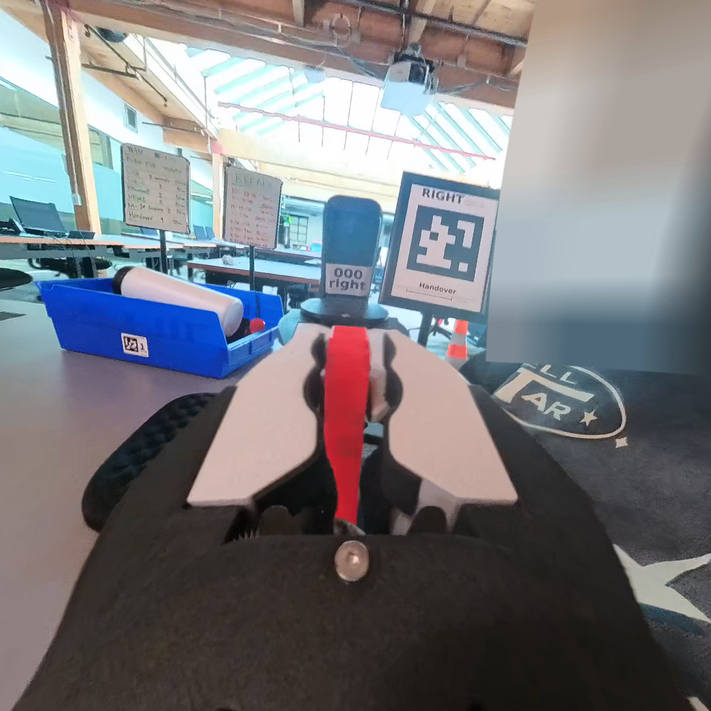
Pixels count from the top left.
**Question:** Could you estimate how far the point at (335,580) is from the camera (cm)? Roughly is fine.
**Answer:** 5

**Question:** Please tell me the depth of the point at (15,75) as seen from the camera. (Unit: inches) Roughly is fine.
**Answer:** 152

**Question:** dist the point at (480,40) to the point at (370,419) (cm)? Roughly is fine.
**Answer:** 503

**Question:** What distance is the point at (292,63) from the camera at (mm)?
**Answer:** 3422

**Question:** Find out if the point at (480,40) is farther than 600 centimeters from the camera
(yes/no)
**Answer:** No.

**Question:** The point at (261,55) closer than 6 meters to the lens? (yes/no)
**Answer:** Yes.

